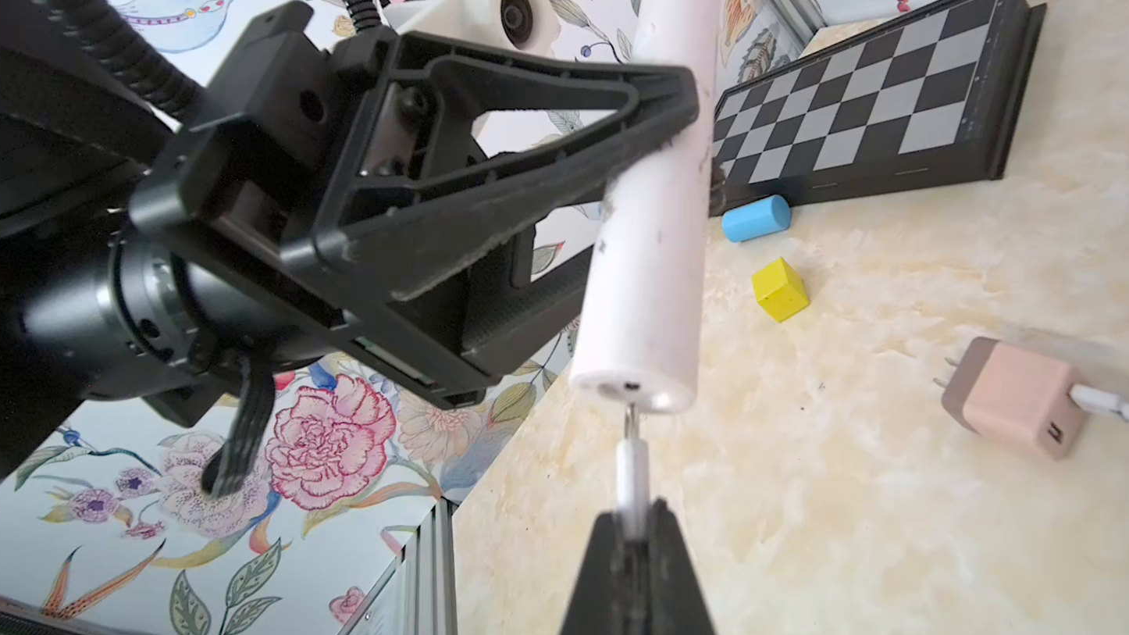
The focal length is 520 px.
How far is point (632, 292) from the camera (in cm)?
9.7
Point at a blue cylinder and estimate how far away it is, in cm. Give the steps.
Pixel: (762, 218)
Edges: (723, 228), (789, 209)
Apparent span = sqrt((789 - 723)^2 + (228 - 209)^2) = 69 px
Actual span ≈ 6.2 cm
Depth = focal length * actual span / apparent span = 520 * 6.2 / 69 = 46.7 cm
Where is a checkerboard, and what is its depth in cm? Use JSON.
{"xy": [845, 123], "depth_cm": 42.8}
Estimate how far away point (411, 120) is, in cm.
12.1
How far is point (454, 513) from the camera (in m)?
0.653
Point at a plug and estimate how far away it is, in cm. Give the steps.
Pixel: (1006, 394)
Edges: (1000, 442), (1030, 351)
Apparent span = sqrt((1030 - 1000)^2 + (442 - 351)^2) = 96 px
Actual span ≈ 4.2 cm
Depth = focal length * actual span / apparent span = 520 * 4.2 / 96 = 22.8 cm
